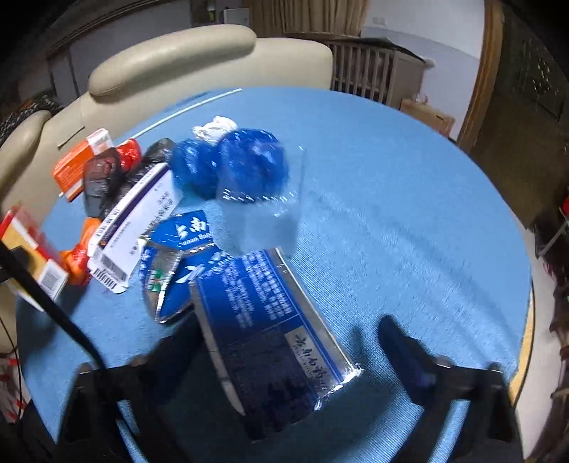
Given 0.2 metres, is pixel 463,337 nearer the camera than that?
yep

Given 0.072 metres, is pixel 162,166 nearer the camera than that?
nope

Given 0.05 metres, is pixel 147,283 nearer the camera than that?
nope

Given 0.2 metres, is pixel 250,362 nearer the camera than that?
yep

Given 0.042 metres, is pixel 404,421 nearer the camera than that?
nope

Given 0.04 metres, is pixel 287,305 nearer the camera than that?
nope

